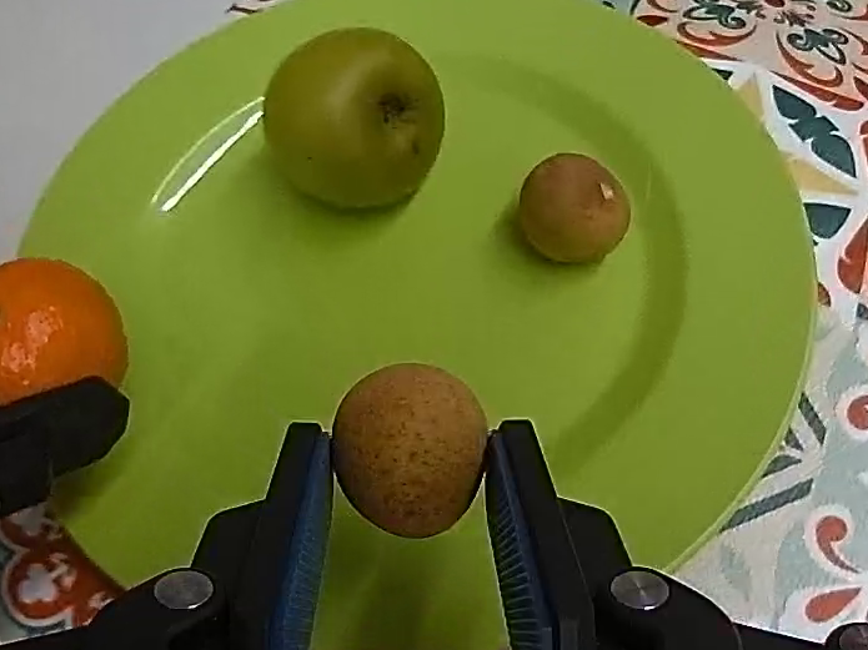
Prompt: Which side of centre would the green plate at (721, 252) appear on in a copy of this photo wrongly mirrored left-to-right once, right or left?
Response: left

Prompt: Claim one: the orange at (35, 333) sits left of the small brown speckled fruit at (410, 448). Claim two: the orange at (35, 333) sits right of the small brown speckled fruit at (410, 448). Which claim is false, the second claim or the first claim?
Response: the second claim

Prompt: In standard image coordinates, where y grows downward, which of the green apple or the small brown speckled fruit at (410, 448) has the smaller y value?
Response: the green apple

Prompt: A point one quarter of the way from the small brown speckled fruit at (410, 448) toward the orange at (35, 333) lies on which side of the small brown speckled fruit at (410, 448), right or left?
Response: left

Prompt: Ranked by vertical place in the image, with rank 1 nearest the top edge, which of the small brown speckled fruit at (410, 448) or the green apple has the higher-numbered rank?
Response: the small brown speckled fruit

